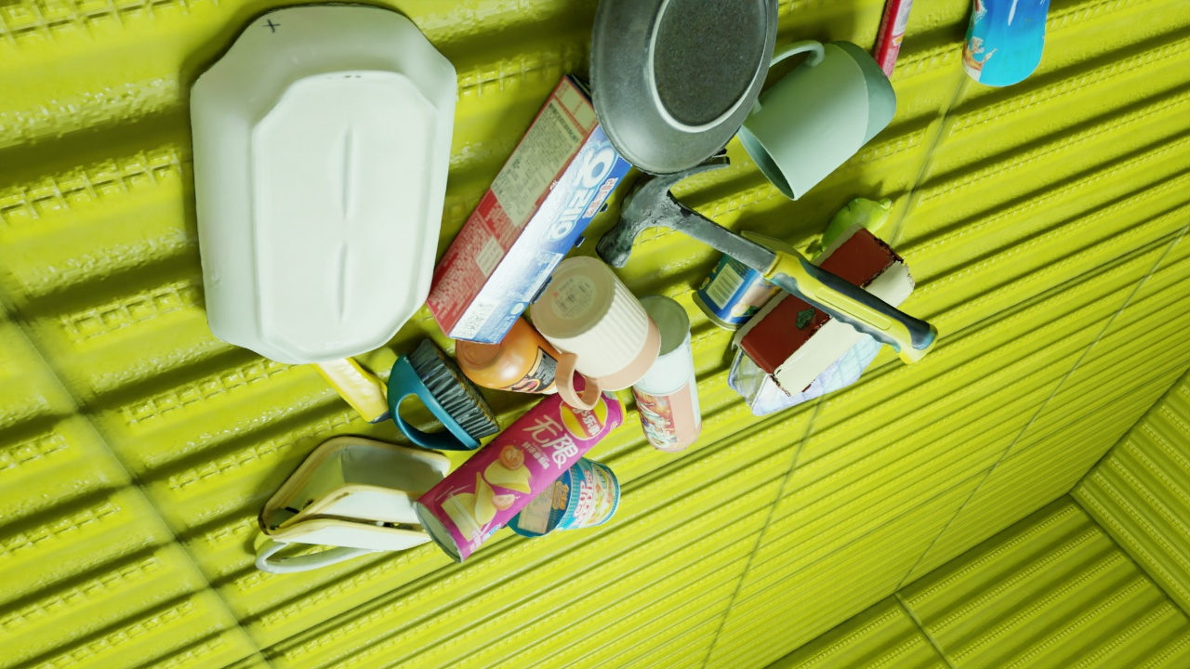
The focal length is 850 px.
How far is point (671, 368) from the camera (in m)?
0.847
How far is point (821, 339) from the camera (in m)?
0.796
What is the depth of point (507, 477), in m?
0.762
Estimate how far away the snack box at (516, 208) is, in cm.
62.1
